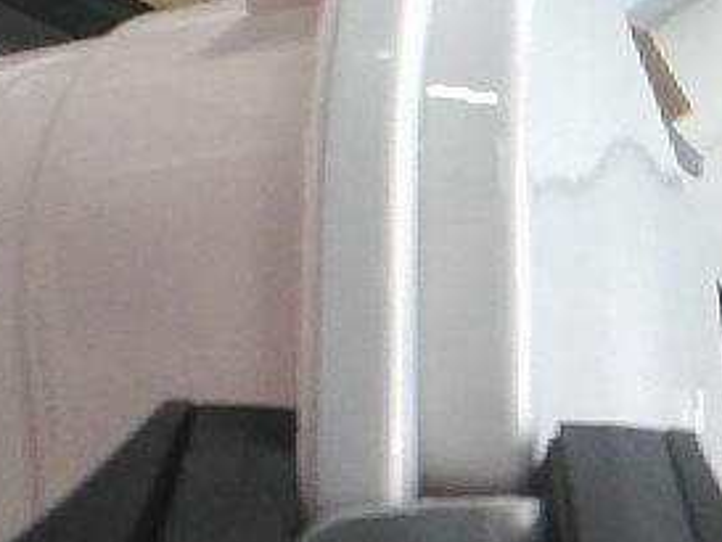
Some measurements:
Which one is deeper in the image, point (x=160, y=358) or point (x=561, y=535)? point (x=160, y=358)
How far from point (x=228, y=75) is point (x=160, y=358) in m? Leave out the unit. 0.035
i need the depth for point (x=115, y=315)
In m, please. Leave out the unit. 0.128
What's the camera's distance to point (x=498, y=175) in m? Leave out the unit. 0.111
